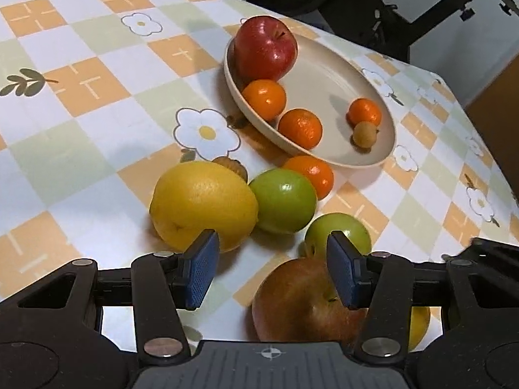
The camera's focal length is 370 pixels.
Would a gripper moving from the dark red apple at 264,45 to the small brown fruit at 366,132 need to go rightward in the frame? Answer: yes
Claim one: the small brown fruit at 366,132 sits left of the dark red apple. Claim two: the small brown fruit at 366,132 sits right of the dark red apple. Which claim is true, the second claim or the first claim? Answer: the second claim
